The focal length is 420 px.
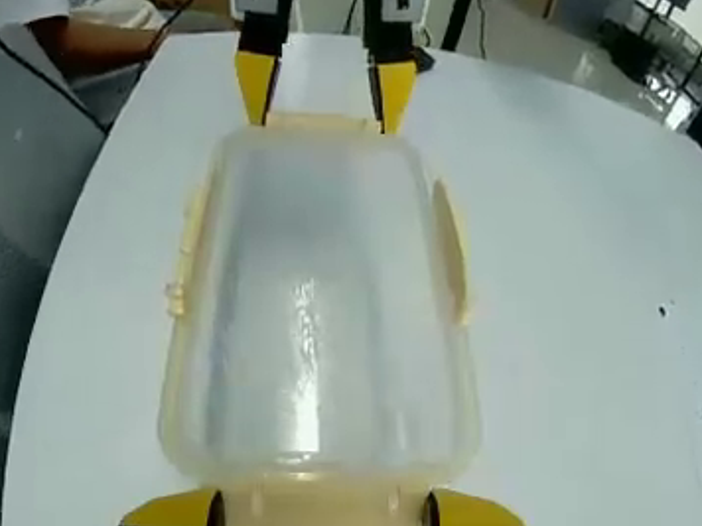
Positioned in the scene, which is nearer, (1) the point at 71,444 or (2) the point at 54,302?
(1) the point at 71,444

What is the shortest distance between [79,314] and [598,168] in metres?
0.620

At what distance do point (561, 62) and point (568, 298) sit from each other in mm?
3474

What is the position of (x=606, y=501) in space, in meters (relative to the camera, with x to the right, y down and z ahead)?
(0.201, 0.175, 0.234)

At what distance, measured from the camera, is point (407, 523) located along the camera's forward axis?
0.108 meters

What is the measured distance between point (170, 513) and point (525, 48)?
11.901ft

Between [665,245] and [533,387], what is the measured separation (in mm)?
340

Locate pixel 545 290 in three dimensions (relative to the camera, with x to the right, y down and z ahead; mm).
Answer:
(174, 22, 343)

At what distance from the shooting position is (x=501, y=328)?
1.019 feet

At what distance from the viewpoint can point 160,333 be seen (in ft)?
0.851

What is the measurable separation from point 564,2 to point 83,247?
4950mm

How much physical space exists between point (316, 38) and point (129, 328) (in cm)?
51.5

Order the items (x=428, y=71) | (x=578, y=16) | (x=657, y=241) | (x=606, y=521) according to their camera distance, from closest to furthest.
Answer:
1. (x=606, y=521)
2. (x=657, y=241)
3. (x=428, y=71)
4. (x=578, y=16)

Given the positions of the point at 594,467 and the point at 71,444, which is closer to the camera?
the point at 71,444

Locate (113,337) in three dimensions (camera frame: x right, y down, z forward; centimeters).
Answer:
(-16.3, 5.0, 25.0)

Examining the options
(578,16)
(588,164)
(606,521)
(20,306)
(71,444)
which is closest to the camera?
(71,444)

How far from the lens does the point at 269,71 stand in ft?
0.643

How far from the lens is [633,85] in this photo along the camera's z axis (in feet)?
10.543

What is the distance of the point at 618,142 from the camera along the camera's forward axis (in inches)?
22.54

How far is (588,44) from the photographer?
3626 mm

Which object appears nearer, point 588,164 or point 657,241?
point 657,241

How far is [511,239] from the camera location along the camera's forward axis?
37.1cm

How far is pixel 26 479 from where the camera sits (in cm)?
17.7
